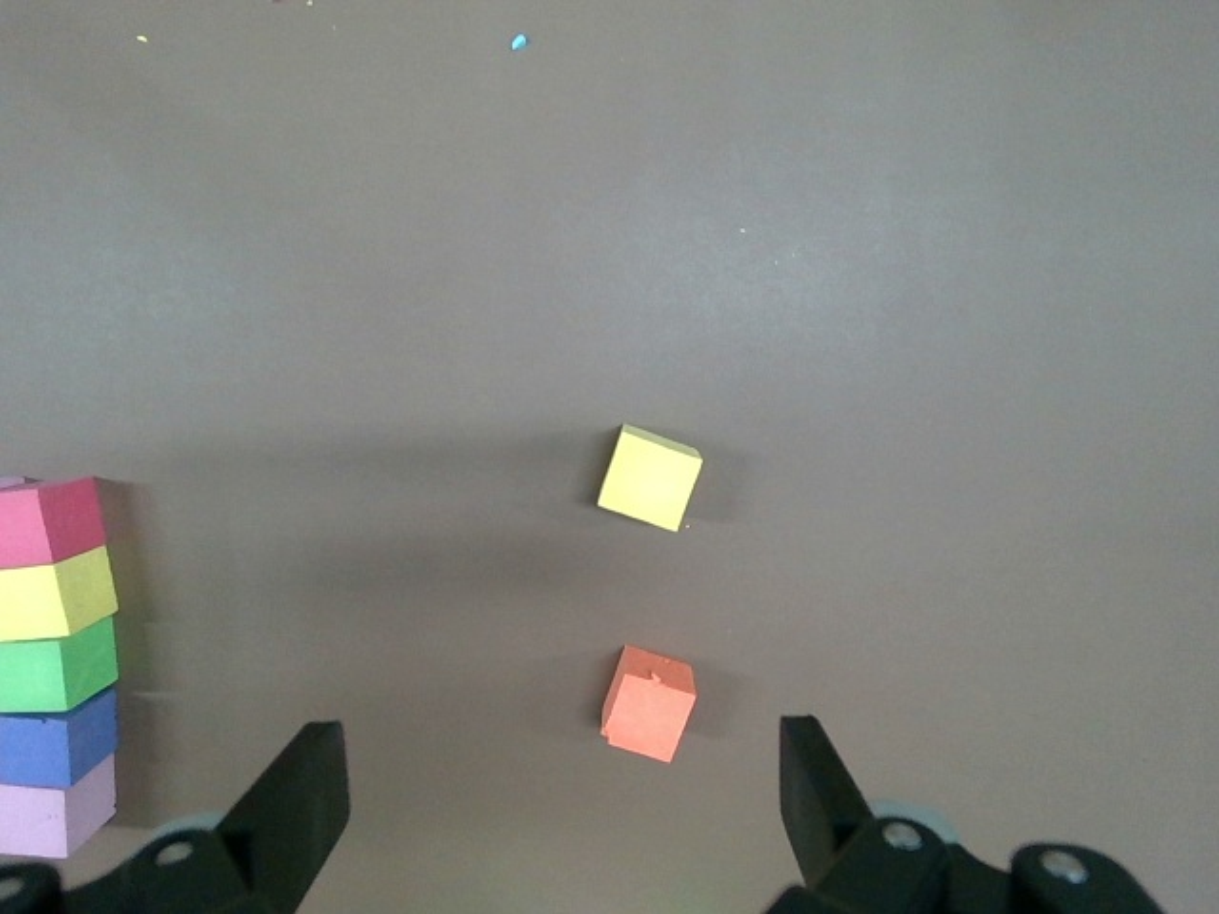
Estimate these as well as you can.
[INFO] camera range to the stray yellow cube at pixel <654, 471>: 21.4 in.
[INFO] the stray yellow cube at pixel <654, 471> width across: 2.5 in.
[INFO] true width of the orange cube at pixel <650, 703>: 2.5 in.
